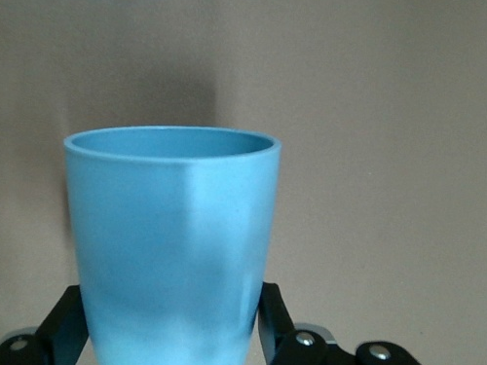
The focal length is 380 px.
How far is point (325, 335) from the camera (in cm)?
11.4
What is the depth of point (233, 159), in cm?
10.9
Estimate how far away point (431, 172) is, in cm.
22.7
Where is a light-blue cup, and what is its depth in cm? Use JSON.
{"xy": [170, 201], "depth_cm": 10.6}
